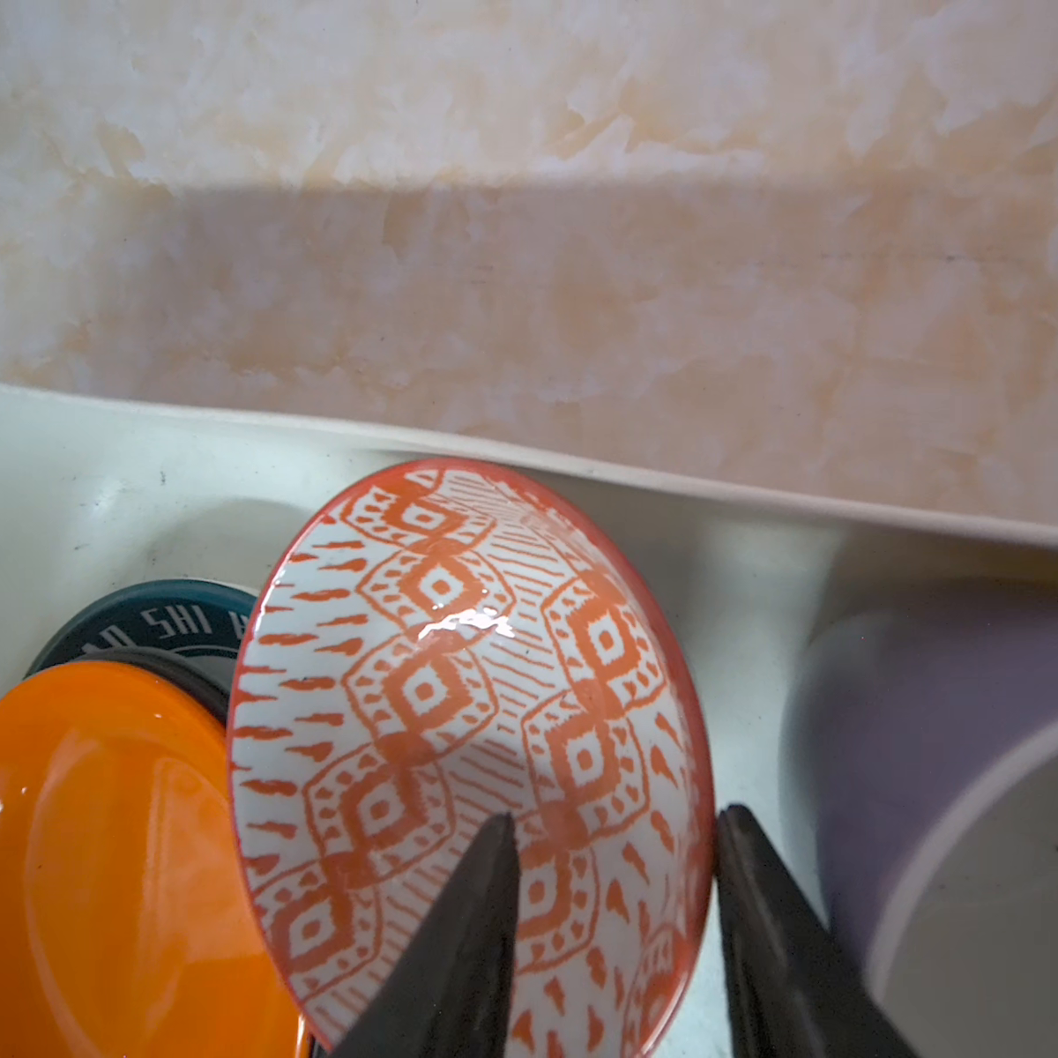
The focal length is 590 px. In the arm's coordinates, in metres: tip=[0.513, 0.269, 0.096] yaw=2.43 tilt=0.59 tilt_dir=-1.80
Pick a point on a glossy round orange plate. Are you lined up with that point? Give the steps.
Glossy round orange plate: at (95, 945)
Where the gripper would land: (690, 709)
Error right in the image ~ -0.186 m
Error up in the image ~ -0.077 m
Image right, in the arm's axes = (cos(yaw), sin(yaw)) = (cos(2.43), sin(2.43)) = (-0.757, 0.653)
Image up, in the arm's axes = (-sin(yaw), cos(yaw)) = (-0.653, -0.757)
Move = error right * image right + error up * image up = -0.186 * (-0.757, 0.653) + (-0.077) * (-0.653, -0.757) = (0.191, -0.063) m
Target = tip + move = (0.513, 0.269) + (0.191, -0.063) = (0.704, 0.206) m
Length of the move = sqrt(0.191**2 + (-0.063)**2) = 0.201 m
Lined up (within 0.02 m)? 0.201 >= 0.02, so no
